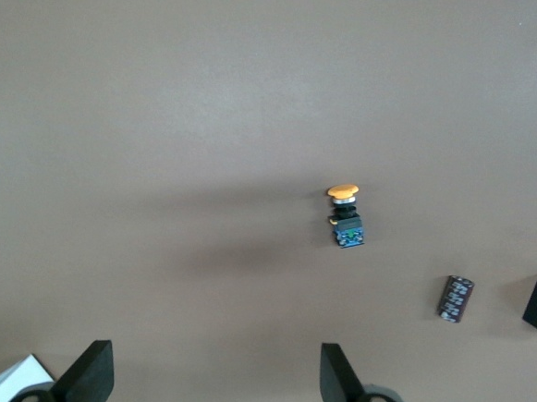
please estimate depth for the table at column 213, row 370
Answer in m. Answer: ~0.547 m
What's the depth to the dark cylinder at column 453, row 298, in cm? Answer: ~50.1 cm
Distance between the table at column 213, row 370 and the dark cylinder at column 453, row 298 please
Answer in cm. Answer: ~36.5 cm
